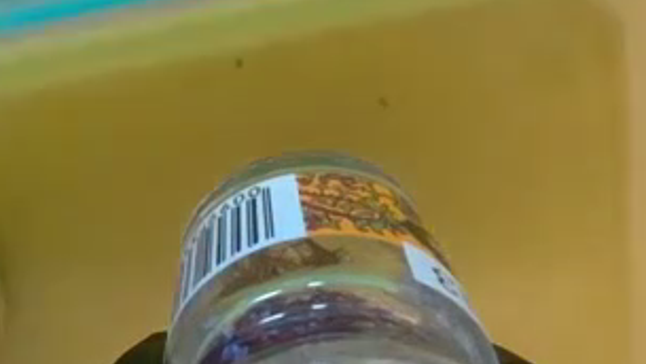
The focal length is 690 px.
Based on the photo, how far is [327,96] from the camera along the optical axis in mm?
162

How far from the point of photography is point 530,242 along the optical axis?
177mm

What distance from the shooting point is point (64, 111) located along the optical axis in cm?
15.6

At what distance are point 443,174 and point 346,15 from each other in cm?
4.4

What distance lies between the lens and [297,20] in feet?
0.517

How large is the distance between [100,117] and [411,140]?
7.3cm

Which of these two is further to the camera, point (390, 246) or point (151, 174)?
point (151, 174)

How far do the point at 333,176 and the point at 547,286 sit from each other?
0.104 meters

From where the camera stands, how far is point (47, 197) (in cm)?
16.0

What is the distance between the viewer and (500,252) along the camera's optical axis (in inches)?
6.94

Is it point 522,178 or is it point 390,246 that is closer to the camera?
point 390,246

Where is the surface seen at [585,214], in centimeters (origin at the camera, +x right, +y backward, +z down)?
(6.4, -17.6, 0.8)

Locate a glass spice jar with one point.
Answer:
[312, 339]

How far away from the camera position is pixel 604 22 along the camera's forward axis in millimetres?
166

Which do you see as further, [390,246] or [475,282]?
[475,282]

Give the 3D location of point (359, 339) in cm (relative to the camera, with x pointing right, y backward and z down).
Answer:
(0.3, -6.5, 1.5)

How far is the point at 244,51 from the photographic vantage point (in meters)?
0.158

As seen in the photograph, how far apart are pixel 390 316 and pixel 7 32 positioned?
0.398ft
